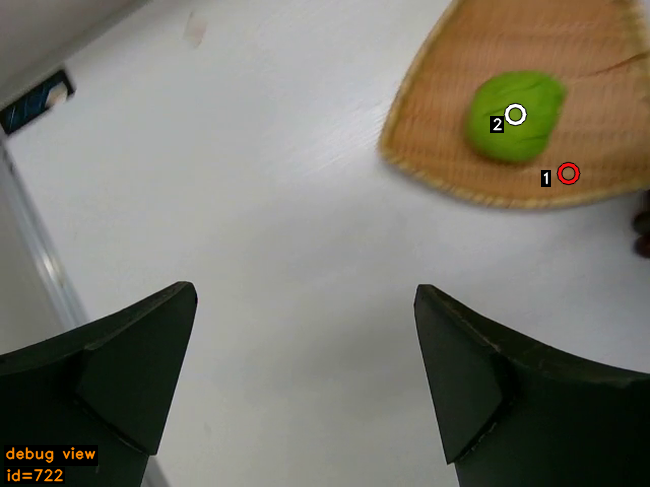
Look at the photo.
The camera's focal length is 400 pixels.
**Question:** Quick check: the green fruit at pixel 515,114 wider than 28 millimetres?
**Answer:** yes

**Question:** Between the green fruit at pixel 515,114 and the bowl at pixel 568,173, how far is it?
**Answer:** 85 millimetres

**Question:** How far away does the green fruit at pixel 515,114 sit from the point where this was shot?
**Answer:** 290 millimetres

